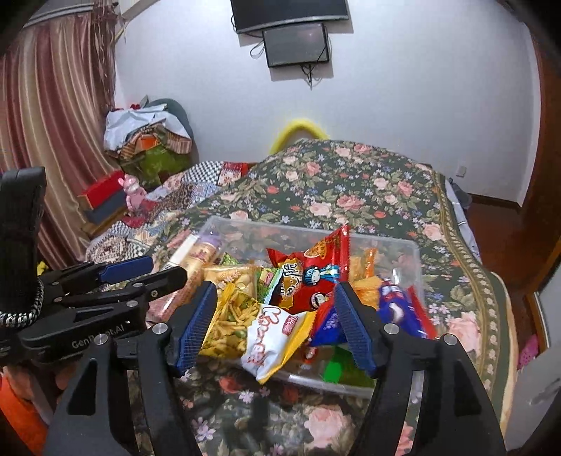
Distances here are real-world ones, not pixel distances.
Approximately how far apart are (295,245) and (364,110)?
1.339 meters

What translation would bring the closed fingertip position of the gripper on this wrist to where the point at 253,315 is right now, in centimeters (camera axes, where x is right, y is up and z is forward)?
(-1.7, -2.6, 2.6)

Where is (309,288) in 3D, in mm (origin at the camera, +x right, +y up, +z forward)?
(32, -50, 191)

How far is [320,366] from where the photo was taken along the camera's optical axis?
0.432ft

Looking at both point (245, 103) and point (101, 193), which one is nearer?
point (101, 193)

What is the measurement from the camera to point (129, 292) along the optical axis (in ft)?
0.348

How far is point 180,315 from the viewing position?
8.3 cm

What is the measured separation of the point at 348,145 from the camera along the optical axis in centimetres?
64.6

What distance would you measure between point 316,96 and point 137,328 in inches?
58.41

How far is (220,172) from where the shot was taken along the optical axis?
0.992 metres

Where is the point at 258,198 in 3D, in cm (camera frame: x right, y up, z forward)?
(-3.6, 8.1, 50.4)

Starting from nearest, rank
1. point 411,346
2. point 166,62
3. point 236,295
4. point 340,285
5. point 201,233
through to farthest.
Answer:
point 411,346, point 340,285, point 236,295, point 201,233, point 166,62

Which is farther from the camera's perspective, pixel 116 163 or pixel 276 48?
pixel 116 163

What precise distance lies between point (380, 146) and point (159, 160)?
1.561 m

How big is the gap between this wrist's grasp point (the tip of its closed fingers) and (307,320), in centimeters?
3.9

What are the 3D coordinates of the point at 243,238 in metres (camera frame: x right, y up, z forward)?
(-0.038, -0.007, 0.273)

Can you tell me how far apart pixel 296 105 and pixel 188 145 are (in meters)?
0.844

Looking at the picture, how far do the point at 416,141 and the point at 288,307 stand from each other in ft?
5.038

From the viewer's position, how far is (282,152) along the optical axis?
0.770 metres

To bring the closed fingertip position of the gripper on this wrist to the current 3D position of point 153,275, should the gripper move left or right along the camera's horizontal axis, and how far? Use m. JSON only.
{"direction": "left", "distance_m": 0.086}

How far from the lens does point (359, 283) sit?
5.75 inches

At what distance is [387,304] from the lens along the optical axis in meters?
0.121

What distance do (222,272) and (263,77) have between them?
4.800 feet

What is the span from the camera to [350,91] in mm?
1103

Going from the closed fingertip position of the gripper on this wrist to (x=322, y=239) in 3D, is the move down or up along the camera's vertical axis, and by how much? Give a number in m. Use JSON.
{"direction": "up", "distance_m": 0.030}

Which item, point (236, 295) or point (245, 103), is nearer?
point (236, 295)

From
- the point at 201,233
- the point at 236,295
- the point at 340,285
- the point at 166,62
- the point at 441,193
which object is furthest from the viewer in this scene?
the point at 166,62
